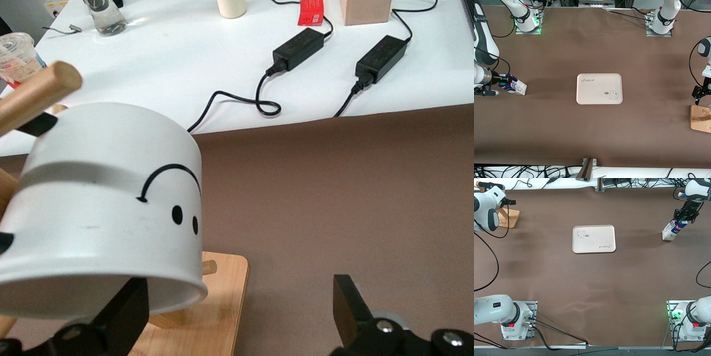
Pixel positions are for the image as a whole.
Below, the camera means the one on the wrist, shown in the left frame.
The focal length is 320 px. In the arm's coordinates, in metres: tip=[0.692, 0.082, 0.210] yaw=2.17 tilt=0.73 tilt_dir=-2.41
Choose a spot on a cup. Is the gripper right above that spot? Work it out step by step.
Cup: pixel (106, 202)
Where the gripper would land: (279, 340)
Gap right in the image ≈ -0.043 m
Gap up in the image ≈ 0.016 m
Image right, in the arm's axes = (cos(yaw), sin(yaw)) = (cos(2.17), sin(2.17)) = (-0.564, 0.826)
Image up, in the arm's axes = (-sin(yaw), cos(yaw)) = (-0.826, -0.564)
Move = gap right × image right + gap up × image up = -0.043 × (-0.564, 0.826) + 0.016 × (-0.826, -0.564) = (0.011, -0.045) m
Goal = tip + move = (0.692, 0.082) + (0.011, -0.045) = (0.703, 0.037) m
Distance to move = √(0.011² + (-0.045)²) = 0.046 m
Lined up (within 0.02 m)? 0.046 ≥ 0.02, so no
